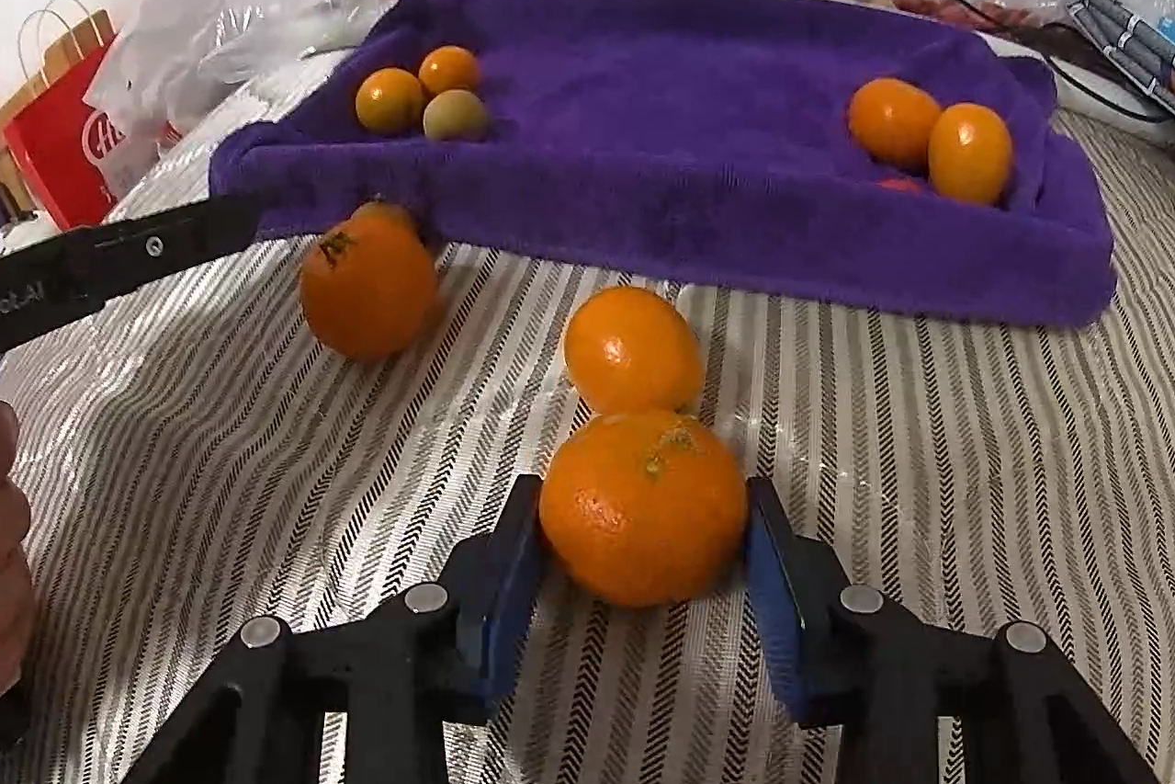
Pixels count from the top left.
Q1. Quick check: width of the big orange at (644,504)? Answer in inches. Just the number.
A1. 1.5

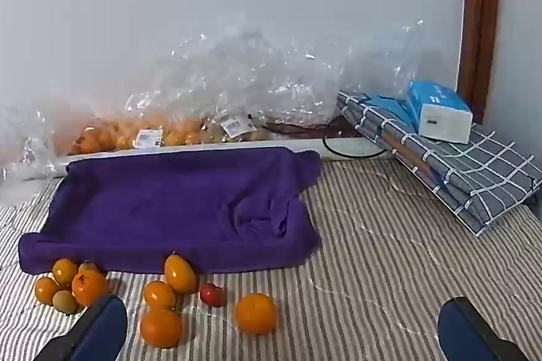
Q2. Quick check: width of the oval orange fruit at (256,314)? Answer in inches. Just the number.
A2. 1.5

